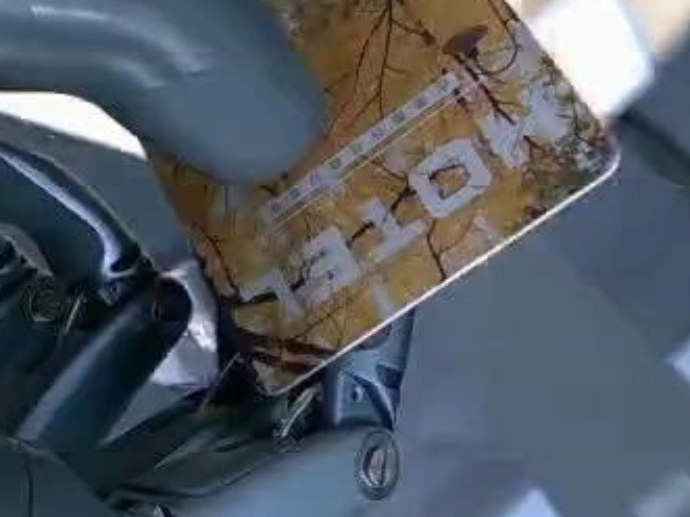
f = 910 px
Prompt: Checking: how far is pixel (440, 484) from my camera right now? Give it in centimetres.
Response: 283.6 cm

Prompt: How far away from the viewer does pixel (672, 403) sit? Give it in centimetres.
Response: 96.4 cm

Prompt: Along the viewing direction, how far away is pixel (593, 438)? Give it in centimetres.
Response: 98.9 cm

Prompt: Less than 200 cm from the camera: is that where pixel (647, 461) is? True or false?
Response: true

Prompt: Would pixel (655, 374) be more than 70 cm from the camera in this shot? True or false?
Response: true

